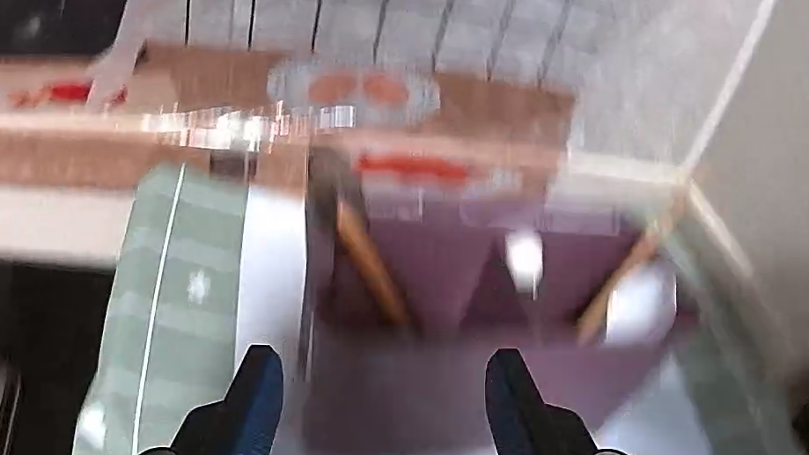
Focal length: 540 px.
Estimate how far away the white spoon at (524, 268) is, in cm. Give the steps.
Actual size ≈ 3.4 cm
Opposite edges: (524, 229), (524, 296)
Size in pixels = 296 - 229 = 67 px
Distance = focal length · actual size / size in pixels = 540 · 3.4 / 67 = 27.4 cm
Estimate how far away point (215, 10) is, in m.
0.307
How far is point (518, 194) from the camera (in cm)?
42.2
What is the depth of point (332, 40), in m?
0.333
